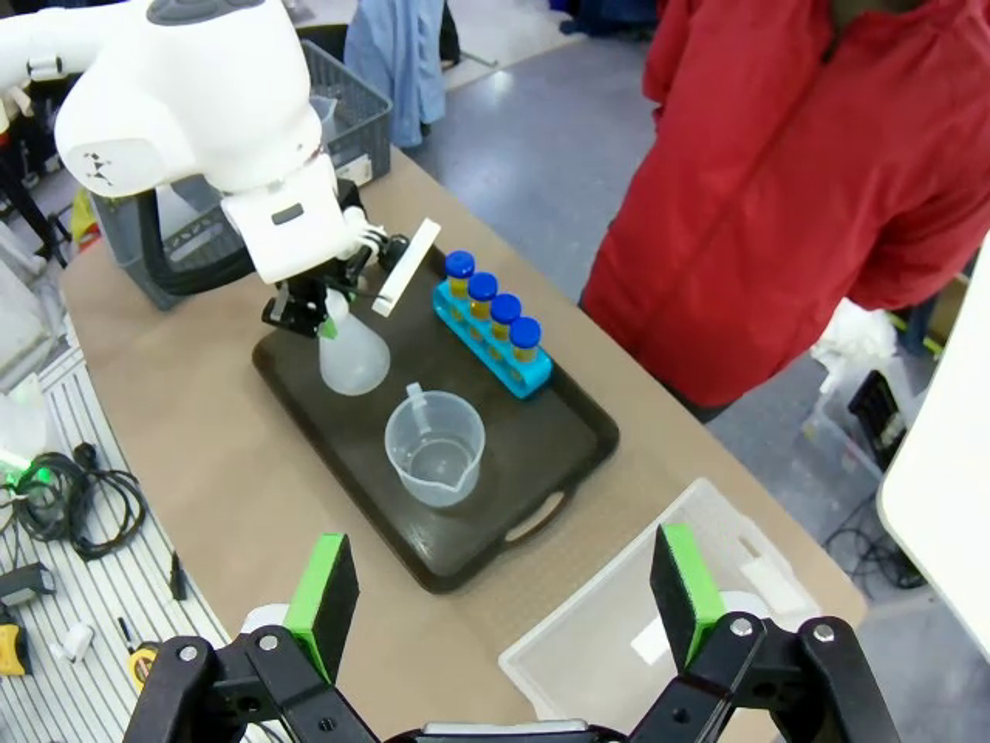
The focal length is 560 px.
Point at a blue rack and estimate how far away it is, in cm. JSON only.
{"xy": [523, 378], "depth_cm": 63.1}
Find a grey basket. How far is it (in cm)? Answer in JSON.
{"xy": [201, 248], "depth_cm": 68.1}
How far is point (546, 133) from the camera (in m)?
2.217
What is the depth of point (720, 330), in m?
0.684
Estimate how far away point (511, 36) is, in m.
2.572
